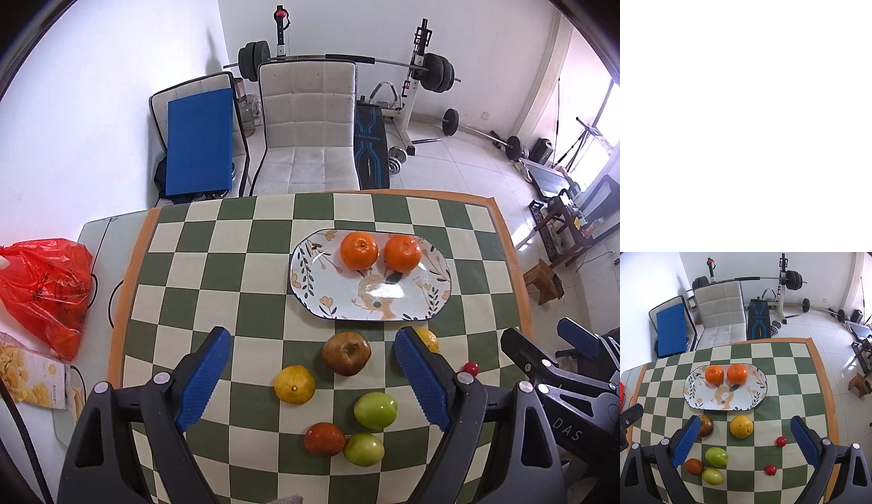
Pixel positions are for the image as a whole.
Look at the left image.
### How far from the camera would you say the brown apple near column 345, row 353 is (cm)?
Close to 29.9 centimetres.

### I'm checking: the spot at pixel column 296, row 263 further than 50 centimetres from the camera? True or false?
False

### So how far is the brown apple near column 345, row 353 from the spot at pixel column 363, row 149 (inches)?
They're about 57.0 inches apart.

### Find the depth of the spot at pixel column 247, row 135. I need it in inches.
The depth is 69.8 inches.

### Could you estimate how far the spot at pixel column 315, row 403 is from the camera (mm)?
Close to 315 millimetres.

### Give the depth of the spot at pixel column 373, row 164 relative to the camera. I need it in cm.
It's about 137.7 centimetres away.

